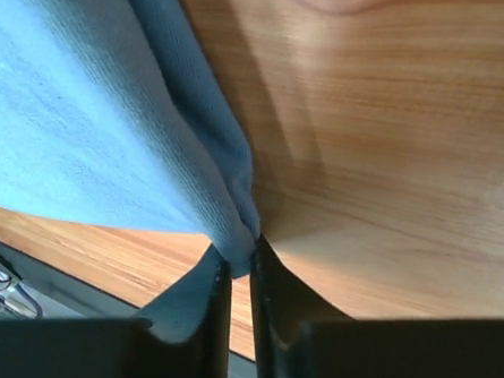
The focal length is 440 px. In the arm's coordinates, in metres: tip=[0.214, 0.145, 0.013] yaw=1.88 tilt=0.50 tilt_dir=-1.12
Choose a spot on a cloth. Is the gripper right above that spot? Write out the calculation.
Cloth: at (54, 93)
Going straight down, the gripper lands at: (246, 234)
Error right in the picture ~ -0.050 m
Error up in the picture ~ 0.053 m
Picture right, in the arm's axes = (cos(yaw), sin(yaw)) = (cos(1.88), sin(1.88)) = (-0.304, 0.953)
Picture up, in the arm's axes = (-sin(yaw), cos(yaw)) = (-0.953, -0.304)
Move = error right * picture right + error up * picture up = -0.050 * (-0.304, 0.953) + 0.053 * (-0.953, -0.304) = (-0.035, -0.064) m
New position = tip + move = (0.214, 0.145) + (-0.035, -0.064) = (0.179, 0.081) m
Length of the move = sqrt((-0.035)**2 + (-0.064)**2) = 0.073 m
Lined up (within 0.02 m)? 0.073 >= 0.02, so no
